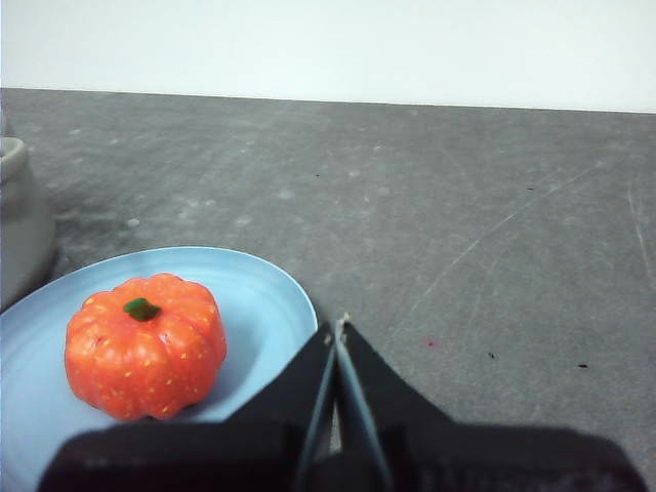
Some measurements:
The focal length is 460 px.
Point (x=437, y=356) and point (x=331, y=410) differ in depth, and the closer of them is point (x=331, y=410).
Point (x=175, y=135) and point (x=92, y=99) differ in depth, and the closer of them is point (x=175, y=135).
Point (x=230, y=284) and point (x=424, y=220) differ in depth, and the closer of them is point (x=230, y=284).
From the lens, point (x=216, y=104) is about 74.8 centimeters away.
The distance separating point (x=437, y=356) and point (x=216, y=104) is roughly 60.5 centimeters.
